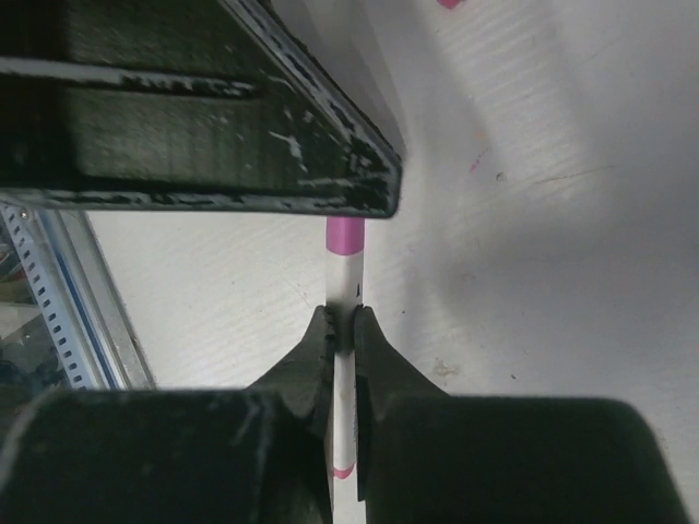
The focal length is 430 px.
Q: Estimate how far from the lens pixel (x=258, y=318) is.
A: 22.7 cm
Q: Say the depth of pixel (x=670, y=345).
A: 13.7 cm
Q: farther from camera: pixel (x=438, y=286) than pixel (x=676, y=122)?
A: yes
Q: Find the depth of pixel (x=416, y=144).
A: 16.5 cm
